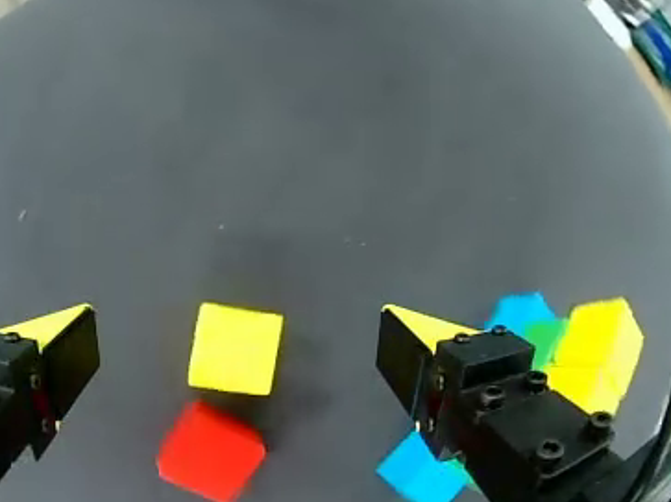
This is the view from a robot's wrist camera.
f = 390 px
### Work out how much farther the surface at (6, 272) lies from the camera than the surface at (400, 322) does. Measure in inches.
My estimate is 1.0 inches.

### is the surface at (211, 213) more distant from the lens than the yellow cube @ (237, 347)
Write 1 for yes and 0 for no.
1

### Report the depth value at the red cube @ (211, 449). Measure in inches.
Estimated at 4.8 inches.

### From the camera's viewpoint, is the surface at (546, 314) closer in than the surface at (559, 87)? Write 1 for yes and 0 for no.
1

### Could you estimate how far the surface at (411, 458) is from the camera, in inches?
Its depth is about 6.5 inches.

